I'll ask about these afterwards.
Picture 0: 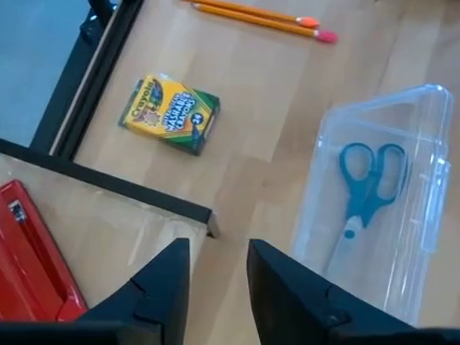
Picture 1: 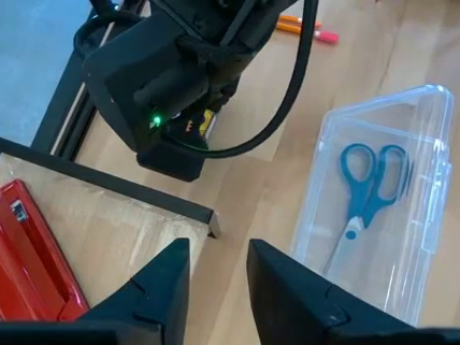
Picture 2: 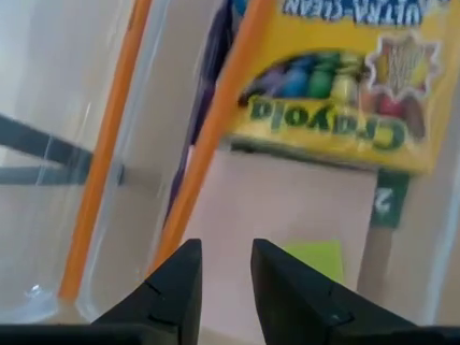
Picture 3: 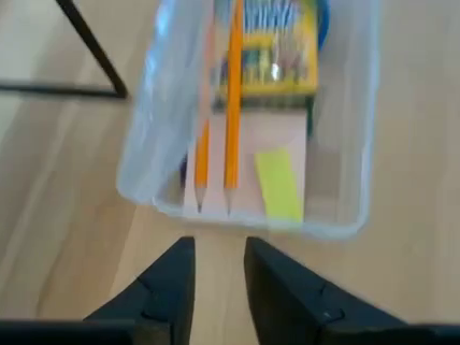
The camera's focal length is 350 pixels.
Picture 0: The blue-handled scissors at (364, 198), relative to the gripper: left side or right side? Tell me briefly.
Going by the photo, right.
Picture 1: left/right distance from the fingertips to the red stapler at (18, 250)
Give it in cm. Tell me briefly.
Should be 12.5 cm left.
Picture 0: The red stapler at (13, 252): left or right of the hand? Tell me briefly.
Should be left.
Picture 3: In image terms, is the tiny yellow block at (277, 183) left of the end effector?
No
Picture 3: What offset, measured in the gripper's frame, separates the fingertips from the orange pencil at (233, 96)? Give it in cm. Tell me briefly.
Head 1.9 cm right, 3.9 cm up and 13.8 cm forward.
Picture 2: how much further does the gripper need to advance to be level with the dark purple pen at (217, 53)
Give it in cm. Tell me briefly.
The dark purple pen at (217, 53) is 10.0 cm ahead.
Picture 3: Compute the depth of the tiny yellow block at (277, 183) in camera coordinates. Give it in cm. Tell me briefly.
Looks like 22.0 cm.
